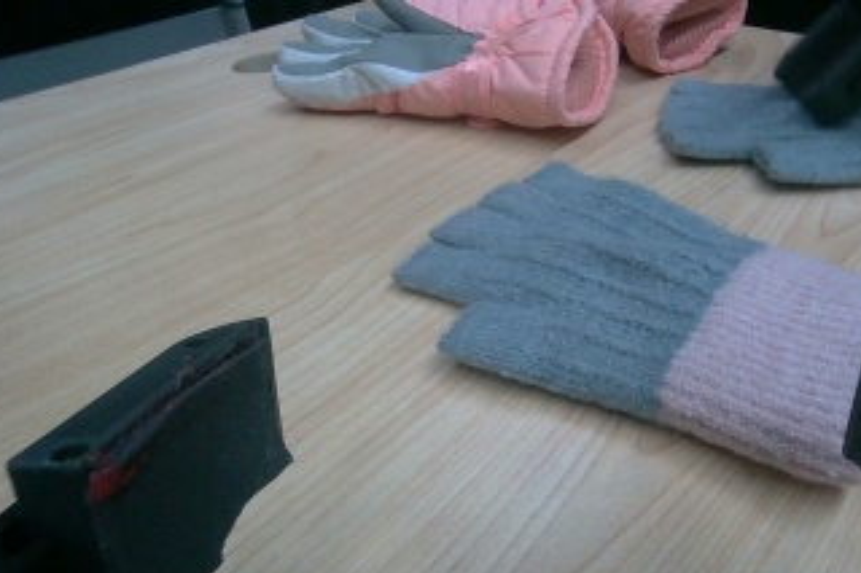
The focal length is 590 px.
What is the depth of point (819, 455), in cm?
13.0
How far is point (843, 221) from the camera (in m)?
0.226
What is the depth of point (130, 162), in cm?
30.4
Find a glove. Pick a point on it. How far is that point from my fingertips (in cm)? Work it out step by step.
Where the fingertips would meet: pixel (558, 361), depth: about 11.4 cm
Glove: pixel (509, 60), depth: about 28.2 cm
Ahead = object depth - fingertip depth = 28.2 - 11.4 = 16.8 cm
Right of the fingertips: about -0.9 cm
Down from the fingertips: about -13.5 cm
Straight-line distance = sqrt(ahead^2 + right^2 + down^2) = sqrt(16.8^2 + (-0.9)^2 + (-13.5)^2) = 21.6 cm
